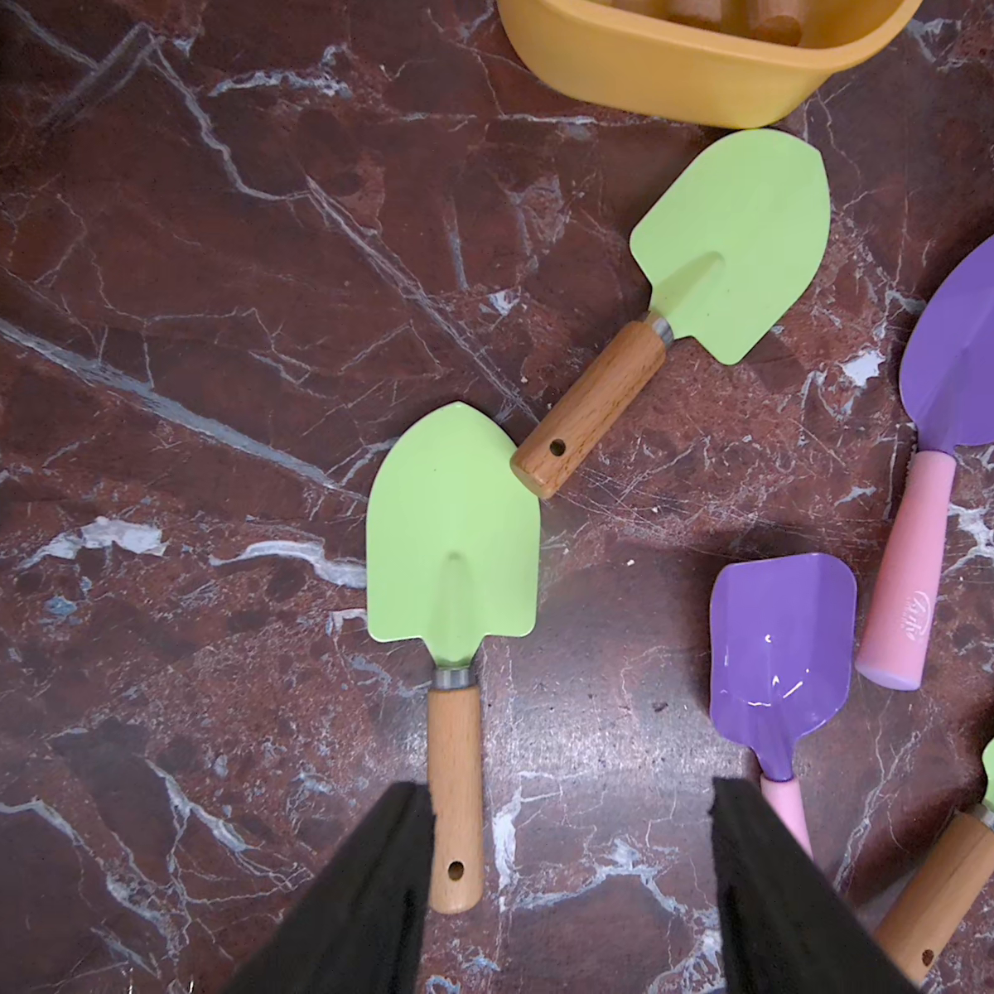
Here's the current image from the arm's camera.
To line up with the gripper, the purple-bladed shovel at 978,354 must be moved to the left in this image.
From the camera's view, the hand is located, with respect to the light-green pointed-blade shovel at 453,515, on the right.
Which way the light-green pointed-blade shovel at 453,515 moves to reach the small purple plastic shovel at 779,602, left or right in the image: right.
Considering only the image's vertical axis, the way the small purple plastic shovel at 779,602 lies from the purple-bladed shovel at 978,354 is down.
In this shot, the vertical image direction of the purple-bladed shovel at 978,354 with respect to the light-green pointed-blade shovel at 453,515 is up.
